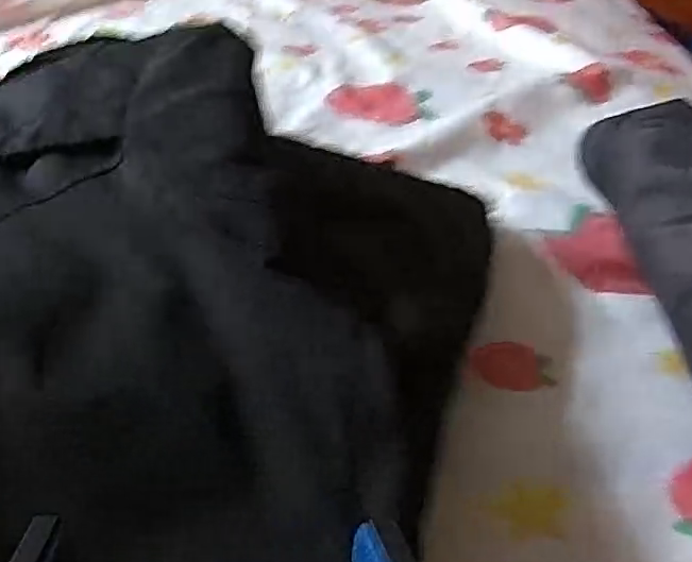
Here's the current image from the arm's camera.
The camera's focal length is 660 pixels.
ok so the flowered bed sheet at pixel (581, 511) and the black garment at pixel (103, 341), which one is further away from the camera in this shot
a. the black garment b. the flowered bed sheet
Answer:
b. the flowered bed sheet
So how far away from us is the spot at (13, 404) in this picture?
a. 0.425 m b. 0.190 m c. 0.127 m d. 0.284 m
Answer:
c. 0.127 m
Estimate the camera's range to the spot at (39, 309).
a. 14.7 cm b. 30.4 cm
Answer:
a. 14.7 cm
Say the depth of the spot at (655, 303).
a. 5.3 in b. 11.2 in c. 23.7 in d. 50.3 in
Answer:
b. 11.2 in
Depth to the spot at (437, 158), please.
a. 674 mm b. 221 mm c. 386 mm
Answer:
c. 386 mm
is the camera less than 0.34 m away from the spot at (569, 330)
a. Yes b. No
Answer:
a. Yes
